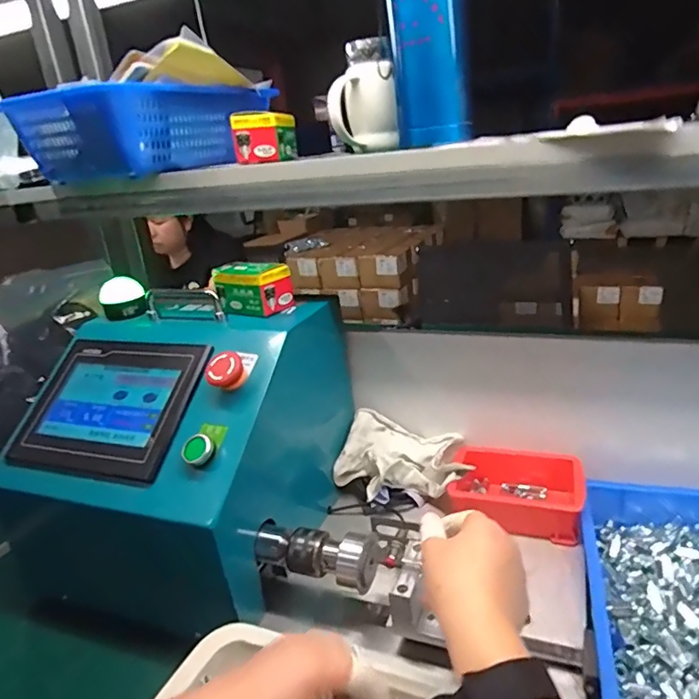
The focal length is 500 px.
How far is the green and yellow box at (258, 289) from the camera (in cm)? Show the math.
Edge pixels: (214, 289), (293, 289)
Actual span ≈ 9.6 cm
Span in the image = 293 - 214 = 79 px
Distance = focal length × actual span / span in the image = 500 × 9.6 / 79 = 60.8 cm
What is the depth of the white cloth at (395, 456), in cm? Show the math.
Edge pixels: (347, 435), (473, 469)
Actual span ≈ 17.0 cm
Span in the image = √((473 - 347)² + (469 - 435)²) = 131 px
Distance = focal length × actual span / span in the image = 500 × 17.0 / 131 = 64.9 cm
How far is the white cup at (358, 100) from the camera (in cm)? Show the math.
Edge pixels: (365, 61), (365, 152)
Actual span ≈ 10.1 cm
Span in the image = 152 - 61 = 91 px
Distance = focal length × actual span / span in the image = 500 × 10.1 / 91 = 55.5 cm
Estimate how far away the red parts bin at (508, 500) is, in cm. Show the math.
Edge pixels: (450, 483), (584, 507)
Actual span ≈ 16.3 cm
Span in the image = √((584 - 450)² + (507 - 483)²) = 136 px
Distance = focal length × actual span / span in the image = 500 × 16.3 / 136 = 59.9 cm
